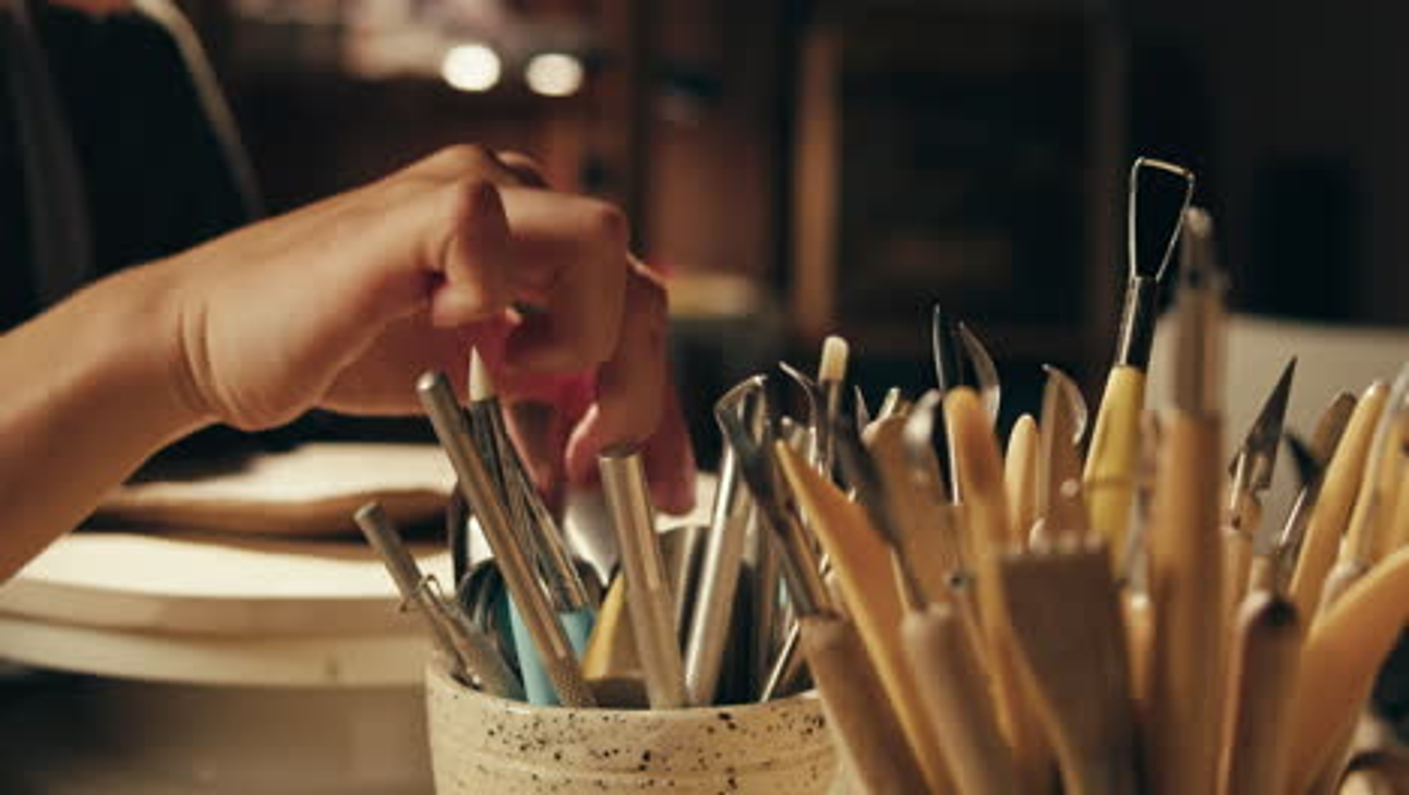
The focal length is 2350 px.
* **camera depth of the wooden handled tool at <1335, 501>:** 583 millimeters
